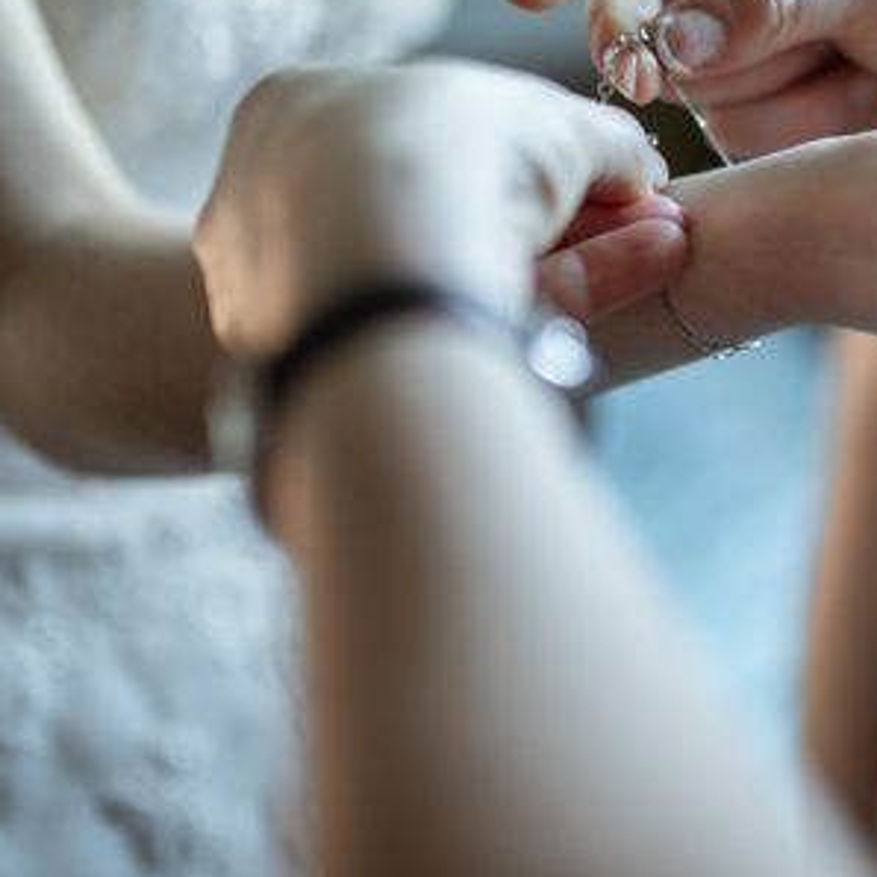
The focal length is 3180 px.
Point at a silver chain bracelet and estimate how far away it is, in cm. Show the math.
Position in the image: (710, 142)
Opposite edges: (637, 30), (719, 360)
Size in pixels = √((719 − 637)² + (360 − 30)²) = 340 px
True size ≈ 8.0 cm
Depth = focal length × true size / size in pixels = 3180 × 8.0 / 340 = 74.8 cm
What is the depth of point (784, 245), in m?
0.66
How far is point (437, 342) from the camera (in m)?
0.55
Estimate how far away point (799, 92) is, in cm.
77.9
